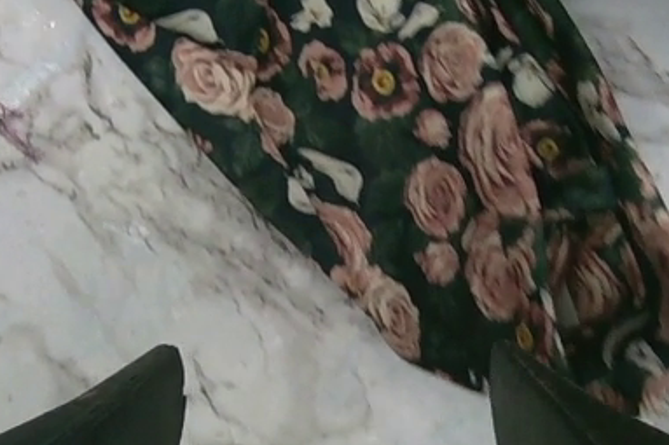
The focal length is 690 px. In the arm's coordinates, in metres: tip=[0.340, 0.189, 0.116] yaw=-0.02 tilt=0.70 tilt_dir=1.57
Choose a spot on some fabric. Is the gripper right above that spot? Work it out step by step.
Fabric: pixel (344, 34)
Spot straight below the gripper: (349, 281)
Offset right in the image ≈ 0.000 m
Offset up in the image ≈ 0.080 m
Image right, in the arm's axes = (cos(yaw), sin(yaw)) = (cos(-0.02), sin(-0.02)) = (1.000, -0.020)
Image up, in the arm's axes = (-sin(yaw), cos(yaw)) = (0.020, 1.000)
Move = offset right × image right + offset up × image up = 0.000 × (1.000, -0.020) + 0.080 × (0.020, 1.000) = (0.002, 0.080) m
New position = tip + move = (0.340, 0.189) + (0.002, 0.080) = (0.342, 0.269) m
Length of the move = √(0.002² + 0.080²) = 0.080 m
Lined up (within 0.02 m)? 0.080 ≥ 0.02, so no
